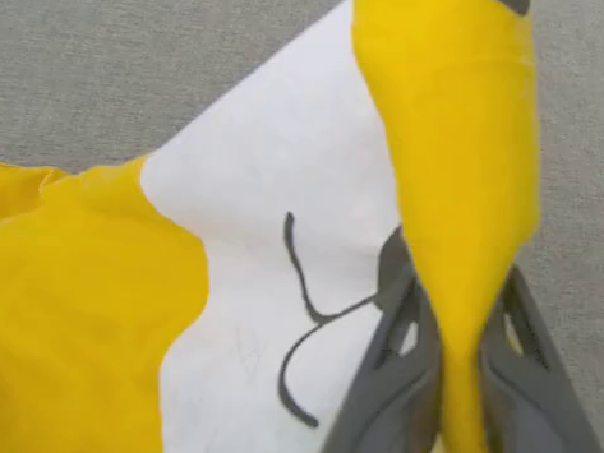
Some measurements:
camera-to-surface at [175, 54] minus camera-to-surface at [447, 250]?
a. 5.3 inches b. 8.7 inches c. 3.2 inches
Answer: b
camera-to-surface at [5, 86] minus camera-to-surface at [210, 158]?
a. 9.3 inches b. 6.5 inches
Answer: b
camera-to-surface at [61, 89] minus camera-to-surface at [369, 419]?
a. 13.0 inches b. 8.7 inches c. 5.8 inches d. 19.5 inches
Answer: b
